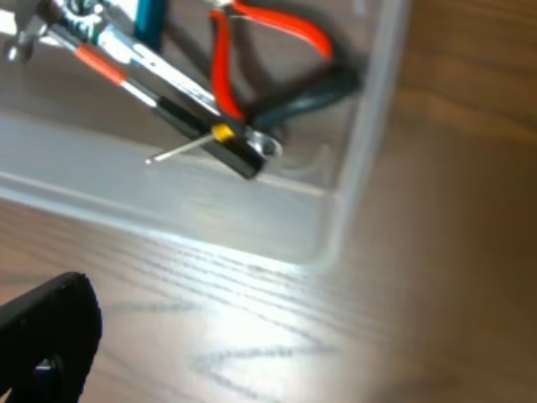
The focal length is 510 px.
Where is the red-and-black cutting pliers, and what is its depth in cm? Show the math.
Location: (330, 82)
Edge pixels: (242, 122), (293, 15)
Apparent size = sqrt((293 - 242)^2 + (122 - 15)^2) = 119 px
True size: about 7.7 cm
Distance from the camera = focal length * true size / apparent size = 510 * 7.7 / 119 = 33.0 cm
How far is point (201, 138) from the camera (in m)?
0.34
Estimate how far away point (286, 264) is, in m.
0.27
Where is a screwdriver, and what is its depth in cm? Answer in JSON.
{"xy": [223, 133], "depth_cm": 33.9}
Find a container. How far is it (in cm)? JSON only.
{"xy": [29, 135], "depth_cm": 37.0}
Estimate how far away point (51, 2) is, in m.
0.33
